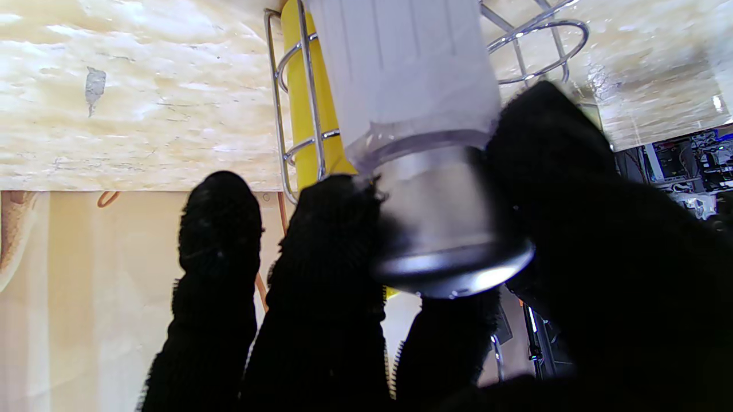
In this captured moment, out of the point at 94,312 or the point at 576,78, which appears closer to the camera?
the point at 576,78

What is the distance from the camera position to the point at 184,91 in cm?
20.2

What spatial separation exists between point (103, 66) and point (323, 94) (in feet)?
0.450

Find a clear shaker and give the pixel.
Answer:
(417, 131)

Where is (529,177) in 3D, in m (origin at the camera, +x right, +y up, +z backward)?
(0.039, 0.006, -0.069)

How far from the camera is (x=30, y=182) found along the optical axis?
1.061 ft

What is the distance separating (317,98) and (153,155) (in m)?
0.265

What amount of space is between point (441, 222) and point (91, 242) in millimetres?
447

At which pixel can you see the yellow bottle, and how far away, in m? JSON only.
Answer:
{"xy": [306, 114], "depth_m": 0.120}

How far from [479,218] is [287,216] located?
54.2cm

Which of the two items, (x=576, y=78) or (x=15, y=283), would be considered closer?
(x=576, y=78)

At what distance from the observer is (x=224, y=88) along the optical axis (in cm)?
20.6

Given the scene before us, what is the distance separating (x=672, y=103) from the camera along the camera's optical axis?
39.7cm

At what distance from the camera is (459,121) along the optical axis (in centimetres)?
8.2

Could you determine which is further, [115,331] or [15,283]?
[115,331]

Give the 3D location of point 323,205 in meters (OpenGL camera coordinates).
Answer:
(-0.007, 0.000, -0.079)

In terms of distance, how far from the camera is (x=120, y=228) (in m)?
0.396

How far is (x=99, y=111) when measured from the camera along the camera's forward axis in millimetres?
211

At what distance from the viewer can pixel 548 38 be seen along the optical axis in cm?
20.5
